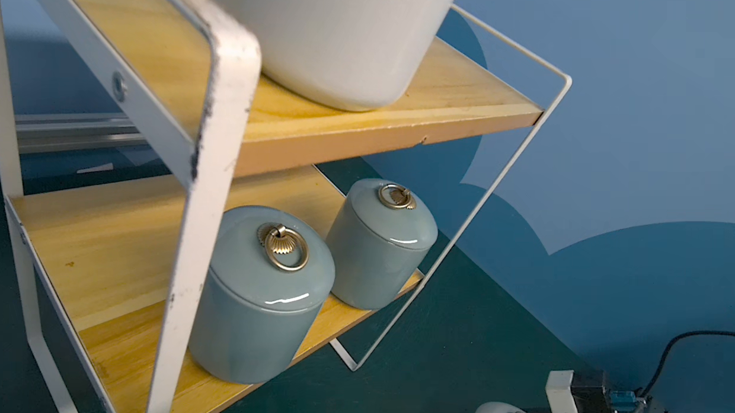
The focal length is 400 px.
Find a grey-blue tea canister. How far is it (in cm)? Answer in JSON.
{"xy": [382, 233], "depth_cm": 27.3}
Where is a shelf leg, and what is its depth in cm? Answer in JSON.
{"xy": [343, 351], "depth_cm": 48.5}
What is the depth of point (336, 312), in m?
0.309
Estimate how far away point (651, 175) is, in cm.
62.0
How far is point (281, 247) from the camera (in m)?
0.204
